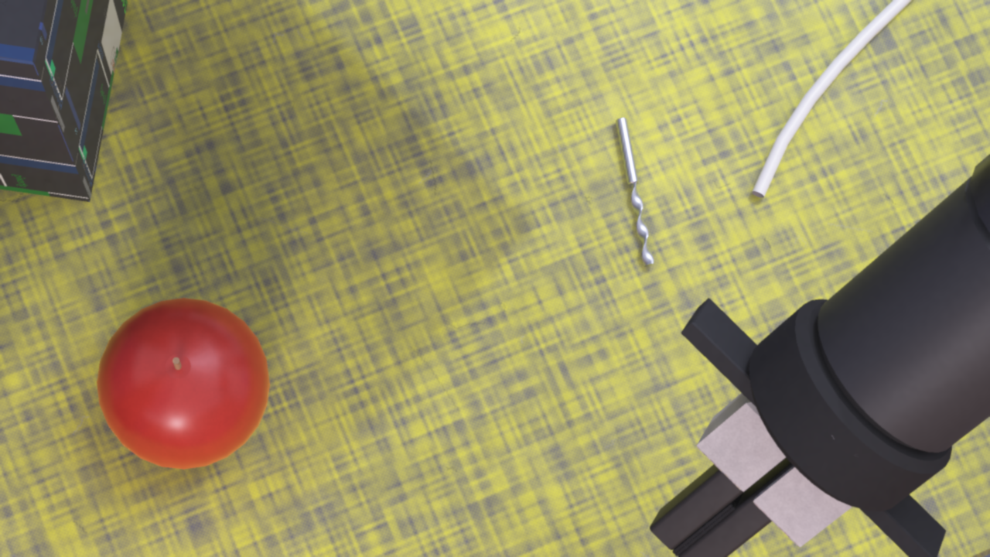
Q1. Tell me the distance from the viewpoint to the point at (x=124, y=16). In millimeters, please.
A1. 861 millimeters

Q2. Give the depth of the point at (x=272, y=242) relative to the camera. In millimeters, please.
A2. 842 millimeters

Q3. How far away does the point at (x=100, y=134) sit from the point where this was shot? In millimeters, please.
A3. 841 millimeters

Q4. Give me the depth of the point at (x=176, y=435). In millimeters, please.
A4. 767 millimeters

